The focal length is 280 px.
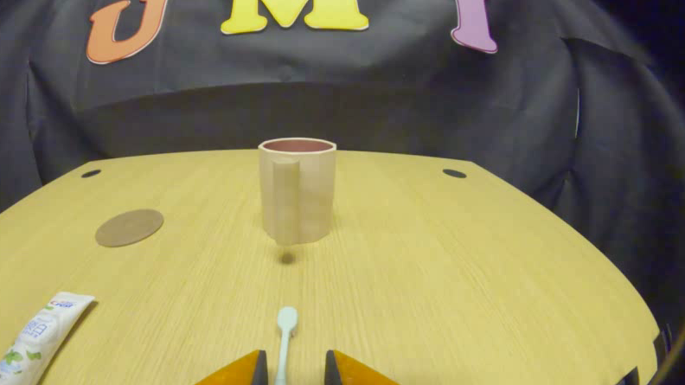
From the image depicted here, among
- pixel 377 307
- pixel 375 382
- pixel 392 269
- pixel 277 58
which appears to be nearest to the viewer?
pixel 375 382

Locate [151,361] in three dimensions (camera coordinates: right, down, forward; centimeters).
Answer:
(-11.8, 11.6, 11.8)

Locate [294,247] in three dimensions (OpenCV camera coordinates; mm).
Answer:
(-46, 60, 267)

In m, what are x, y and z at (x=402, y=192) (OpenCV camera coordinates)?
(0.095, -0.003, 0.446)

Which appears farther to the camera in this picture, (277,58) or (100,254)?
(277,58)

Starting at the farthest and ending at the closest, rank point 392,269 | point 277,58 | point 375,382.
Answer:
point 277,58
point 392,269
point 375,382

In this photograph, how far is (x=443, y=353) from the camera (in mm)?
156

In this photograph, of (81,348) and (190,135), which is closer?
(81,348)

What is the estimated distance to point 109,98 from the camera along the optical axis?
560mm

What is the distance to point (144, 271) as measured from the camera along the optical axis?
0.20 meters

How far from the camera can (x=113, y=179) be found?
0.46 meters

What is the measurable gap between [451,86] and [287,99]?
429mm

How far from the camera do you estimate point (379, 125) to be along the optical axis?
70.7cm

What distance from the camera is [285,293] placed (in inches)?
7.95

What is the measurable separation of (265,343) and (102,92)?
2.807 ft

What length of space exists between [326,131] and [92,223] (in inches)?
21.78

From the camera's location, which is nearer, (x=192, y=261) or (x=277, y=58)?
(x=192, y=261)

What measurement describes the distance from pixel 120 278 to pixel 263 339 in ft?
0.52

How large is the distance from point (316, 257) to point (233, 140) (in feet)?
1.74

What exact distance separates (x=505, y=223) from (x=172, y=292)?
428mm

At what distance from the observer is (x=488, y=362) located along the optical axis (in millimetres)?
147

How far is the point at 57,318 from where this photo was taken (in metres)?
0.11

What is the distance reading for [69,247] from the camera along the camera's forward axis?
0.724 feet
